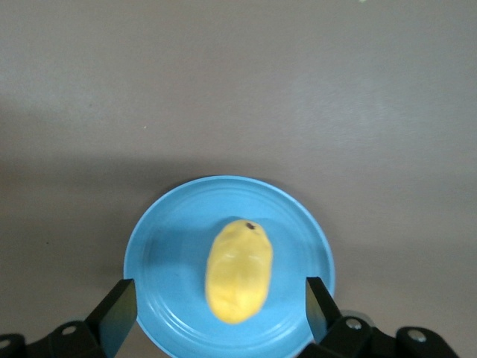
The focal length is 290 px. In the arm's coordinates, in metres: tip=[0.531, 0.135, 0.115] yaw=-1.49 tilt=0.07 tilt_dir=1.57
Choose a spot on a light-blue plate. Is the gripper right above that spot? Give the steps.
Light-blue plate: at (173, 236)
Spot straight below the gripper: (231, 245)
Gap right in the image ≈ -0.062 m
Gap up in the image ≈ -0.009 m (measured parallel to the ground, though from here the point appears above the landing spot)
Image right, in the arm's axes = (cos(yaw), sin(yaw)) = (cos(-1.49), sin(-1.49)) = (0.081, -0.997)
Image up, in the arm's axes = (-sin(yaw), cos(yaw)) = (0.997, 0.081)
Move = gap right × image right + gap up × image up = -0.062 × (0.081, -0.997) + (-0.009) × (0.997, 0.081) = (-0.014, 0.061) m
Goal = tip + move = (0.531, 0.135) + (-0.014, 0.061) = (0.517, 0.196) m
Length of the move = √((-0.014)² + 0.061²) = 0.063 m
Lined up (within 0.02 m)? 0.063 ≥ 0.02, so no
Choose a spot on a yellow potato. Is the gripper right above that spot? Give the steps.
Yellow potato: at (239, 262)
Spot straight below the gripper: (231, 245)
Gap right in the image ≈ 0.007 m
Gap up in the image ≈ -0.012 m
Image right, in the arm's axes = (cos(yaw), sin(yaw)) = (cos(-1.49), sin(-1.49)) = (0.081, -0.997)
Image up, in the arm's axes = (-sin(yaw), cos(yaw)) = (0.997, 0.081)
Move = gap right × image right + gap up × image up = 0.007 × (0.081, -0.997) + (-0.012) × (0.997, 0.081) = (-0.011, -0.008) m
Goal = tip + move = (0.531, 0.135) + (-0.011, -0.008) = (0.520, 0.127) m
Length of the move = √((-0.011)² + (-0.008)²) = 0.014 m
Lined up (within 0.02 m)? 0.014 < 0.02, so yes
